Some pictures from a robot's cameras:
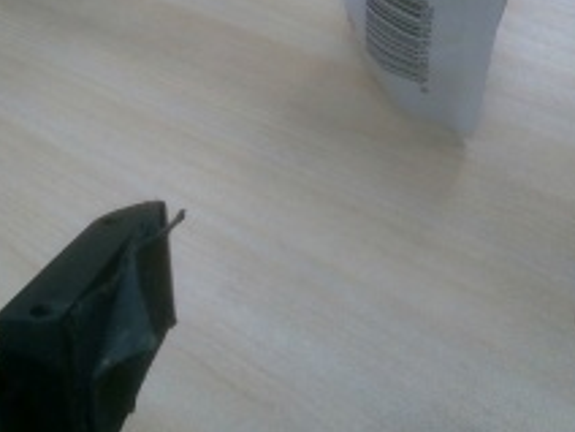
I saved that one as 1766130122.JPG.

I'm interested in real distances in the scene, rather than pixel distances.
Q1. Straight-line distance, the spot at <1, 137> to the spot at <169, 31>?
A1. 0.075 meters

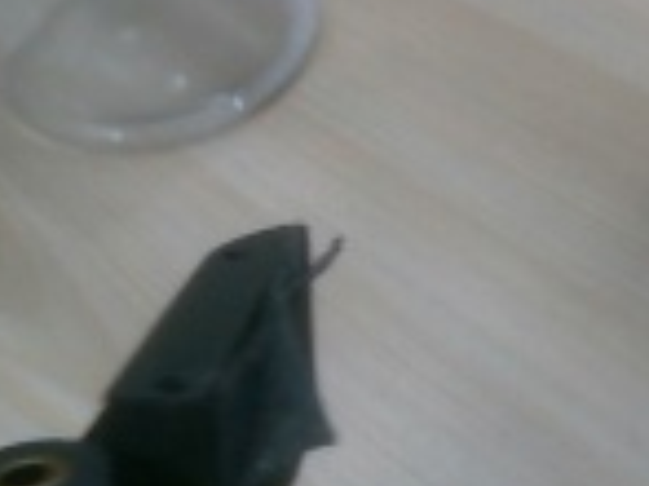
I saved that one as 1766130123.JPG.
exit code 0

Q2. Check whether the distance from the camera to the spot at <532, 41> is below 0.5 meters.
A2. Yes

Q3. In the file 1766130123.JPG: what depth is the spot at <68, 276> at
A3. 0.204 meters

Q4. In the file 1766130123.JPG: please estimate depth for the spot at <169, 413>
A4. 0.069 meters

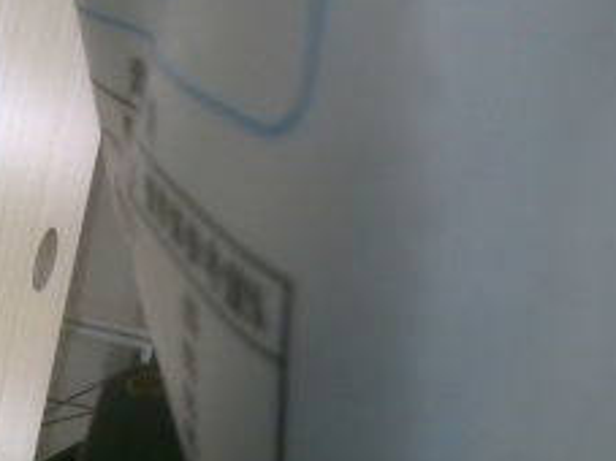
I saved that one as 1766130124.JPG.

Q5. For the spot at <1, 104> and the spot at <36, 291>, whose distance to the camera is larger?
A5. The spot at <36, 291>

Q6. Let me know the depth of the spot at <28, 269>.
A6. 0.396 meters

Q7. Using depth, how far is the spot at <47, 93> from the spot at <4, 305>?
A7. 0.139 meters

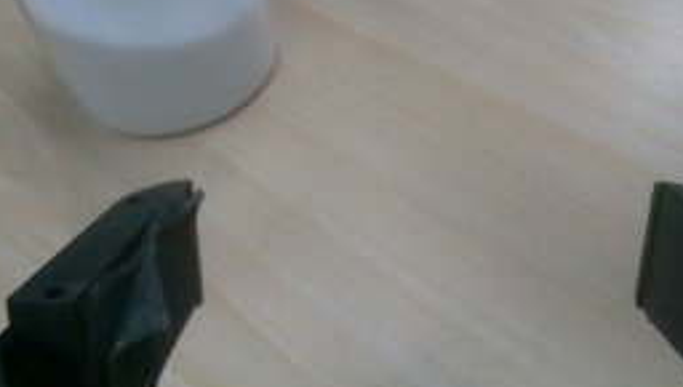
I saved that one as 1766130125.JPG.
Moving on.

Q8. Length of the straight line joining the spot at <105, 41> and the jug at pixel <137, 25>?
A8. 0.012 meters

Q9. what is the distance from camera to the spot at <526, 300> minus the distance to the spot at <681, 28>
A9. -0.062 meters

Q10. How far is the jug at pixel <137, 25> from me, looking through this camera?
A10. 0.174 meters

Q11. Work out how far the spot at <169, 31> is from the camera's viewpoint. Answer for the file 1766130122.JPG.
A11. 0.238 meters

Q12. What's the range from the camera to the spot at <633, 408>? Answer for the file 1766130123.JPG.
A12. 0.164 meters

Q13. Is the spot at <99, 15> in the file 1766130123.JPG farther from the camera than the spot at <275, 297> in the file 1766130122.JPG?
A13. Yes

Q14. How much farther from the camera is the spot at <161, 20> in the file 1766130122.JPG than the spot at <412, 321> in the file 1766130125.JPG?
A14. 0.083 meters

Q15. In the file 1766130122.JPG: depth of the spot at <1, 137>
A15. 0.212 meters

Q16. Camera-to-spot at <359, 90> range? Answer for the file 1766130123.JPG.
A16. 0.227 meters

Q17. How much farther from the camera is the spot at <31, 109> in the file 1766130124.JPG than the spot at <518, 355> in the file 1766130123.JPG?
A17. 0.162 meters

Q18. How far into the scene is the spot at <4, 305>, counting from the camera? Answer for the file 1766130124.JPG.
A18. 0.364 meters

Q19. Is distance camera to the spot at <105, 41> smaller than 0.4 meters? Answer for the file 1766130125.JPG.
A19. Yes

